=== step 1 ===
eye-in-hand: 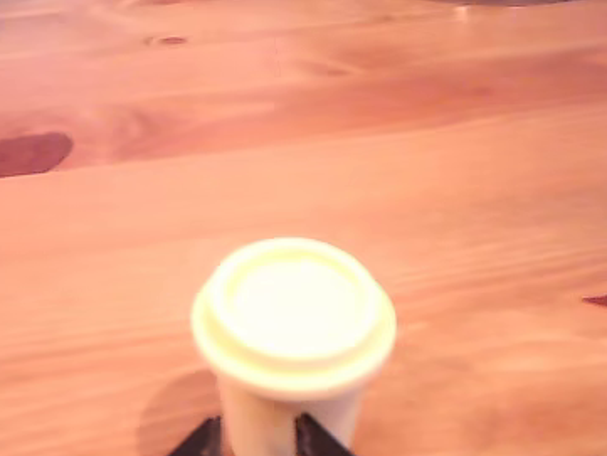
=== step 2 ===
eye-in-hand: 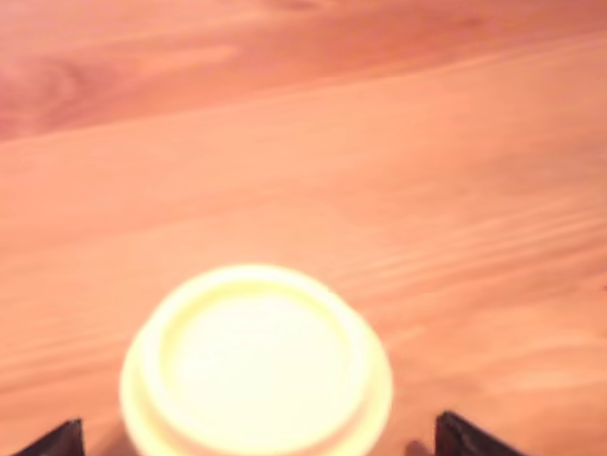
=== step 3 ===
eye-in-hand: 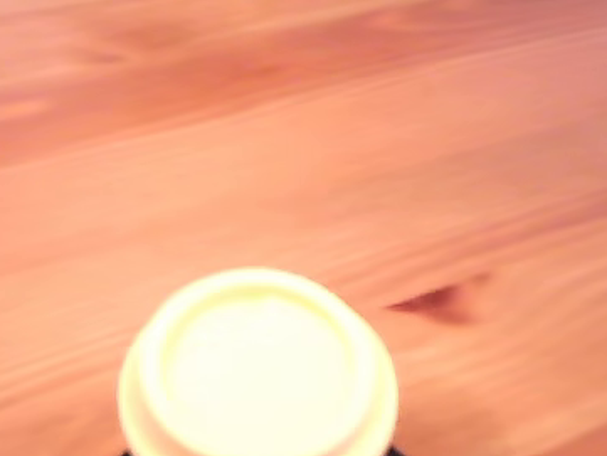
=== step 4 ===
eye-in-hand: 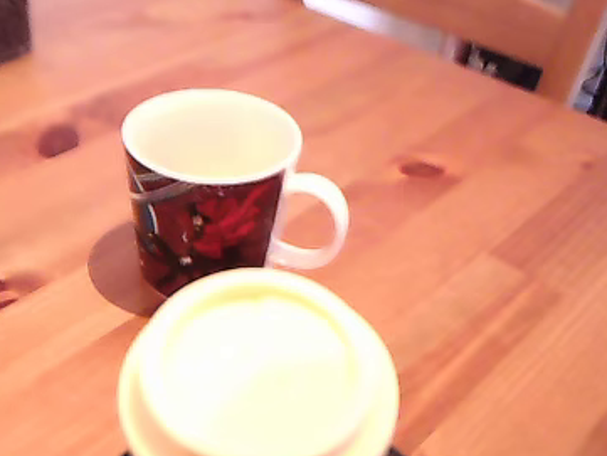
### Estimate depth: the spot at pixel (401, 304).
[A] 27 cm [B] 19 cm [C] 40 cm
C

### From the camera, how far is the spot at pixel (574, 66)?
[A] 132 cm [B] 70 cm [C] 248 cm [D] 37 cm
B

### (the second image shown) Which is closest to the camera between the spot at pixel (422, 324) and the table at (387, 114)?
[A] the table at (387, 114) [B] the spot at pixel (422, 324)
B

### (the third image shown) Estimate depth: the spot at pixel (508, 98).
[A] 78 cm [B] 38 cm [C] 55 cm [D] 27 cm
D

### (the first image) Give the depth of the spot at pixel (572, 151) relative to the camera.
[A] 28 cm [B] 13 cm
A

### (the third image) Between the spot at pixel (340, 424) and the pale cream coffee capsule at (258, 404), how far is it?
1 cm

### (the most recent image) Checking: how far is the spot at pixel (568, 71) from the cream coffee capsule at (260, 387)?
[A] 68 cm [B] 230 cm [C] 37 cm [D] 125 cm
A

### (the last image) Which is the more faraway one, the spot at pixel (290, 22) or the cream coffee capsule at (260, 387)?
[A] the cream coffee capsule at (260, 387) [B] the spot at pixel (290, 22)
B

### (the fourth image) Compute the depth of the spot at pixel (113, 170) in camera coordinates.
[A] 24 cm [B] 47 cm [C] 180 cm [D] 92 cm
B

